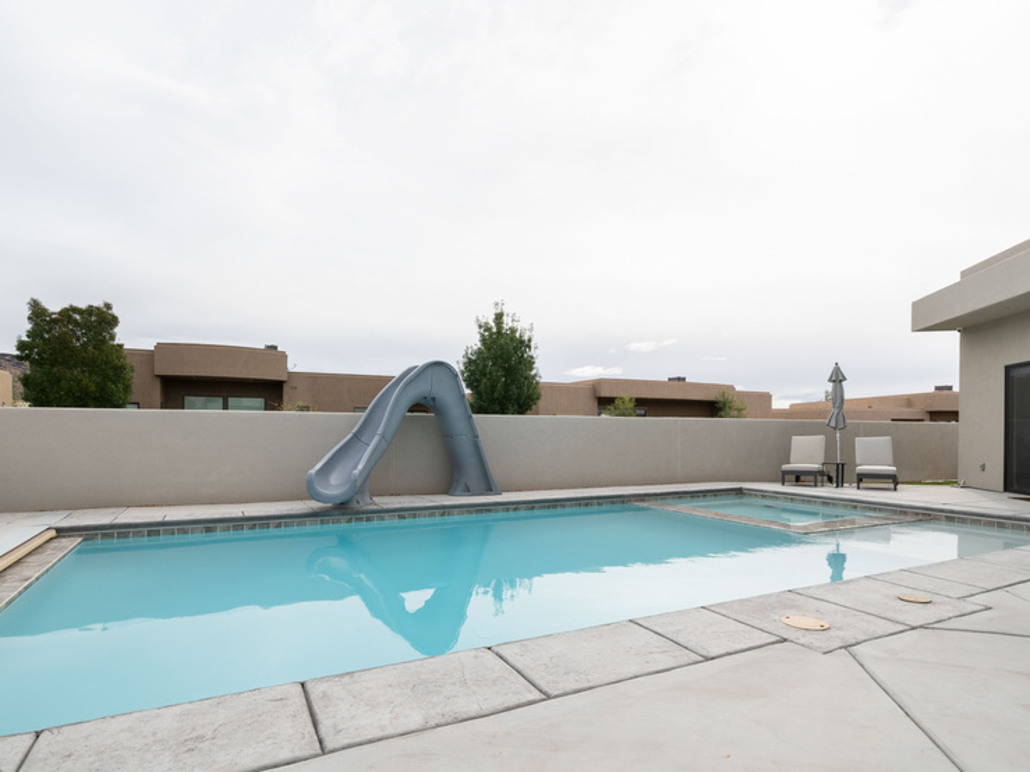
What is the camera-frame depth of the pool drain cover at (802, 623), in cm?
319.8
